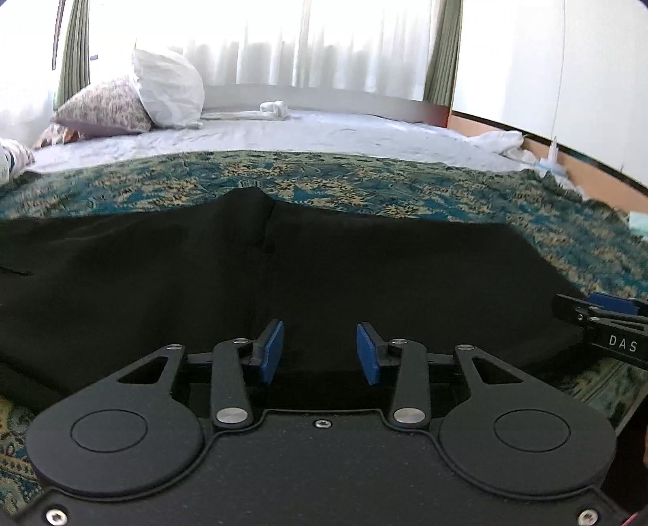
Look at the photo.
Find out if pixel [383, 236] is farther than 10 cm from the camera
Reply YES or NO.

YES

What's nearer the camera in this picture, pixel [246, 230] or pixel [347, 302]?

pixel [347, 302]

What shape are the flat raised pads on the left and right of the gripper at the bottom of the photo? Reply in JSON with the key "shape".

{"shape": "round"}

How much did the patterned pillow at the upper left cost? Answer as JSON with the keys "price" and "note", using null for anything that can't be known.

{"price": null, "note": "The photo doesn't show what the pillow cost."}

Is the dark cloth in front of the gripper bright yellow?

No, it's black.

